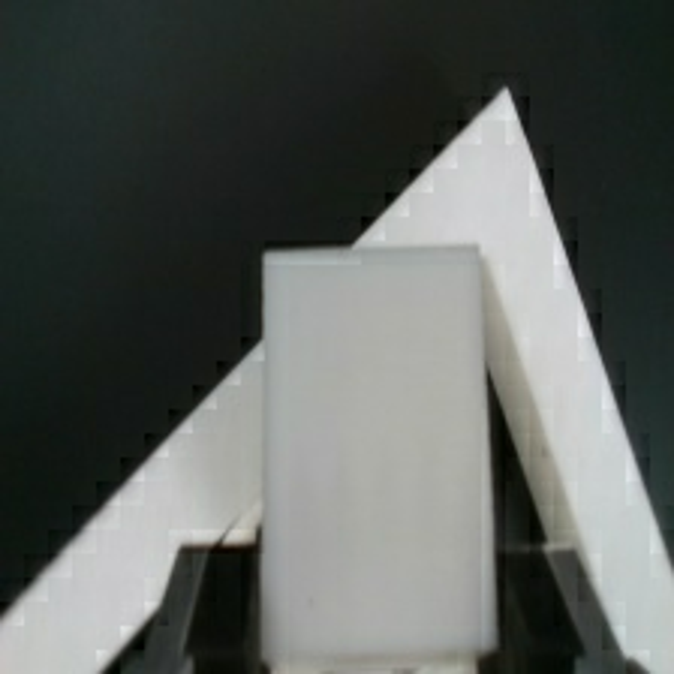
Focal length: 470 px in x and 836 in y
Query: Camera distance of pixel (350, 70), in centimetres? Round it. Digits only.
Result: 16
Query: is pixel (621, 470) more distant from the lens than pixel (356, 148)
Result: no
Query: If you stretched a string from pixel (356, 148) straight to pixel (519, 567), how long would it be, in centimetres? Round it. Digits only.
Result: 9
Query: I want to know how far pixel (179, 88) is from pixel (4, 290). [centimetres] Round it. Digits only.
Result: 7
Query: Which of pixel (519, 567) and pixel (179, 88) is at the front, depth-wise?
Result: pixel (519, 567)
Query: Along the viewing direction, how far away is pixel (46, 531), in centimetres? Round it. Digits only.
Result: 16
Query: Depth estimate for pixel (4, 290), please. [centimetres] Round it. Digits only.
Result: 16
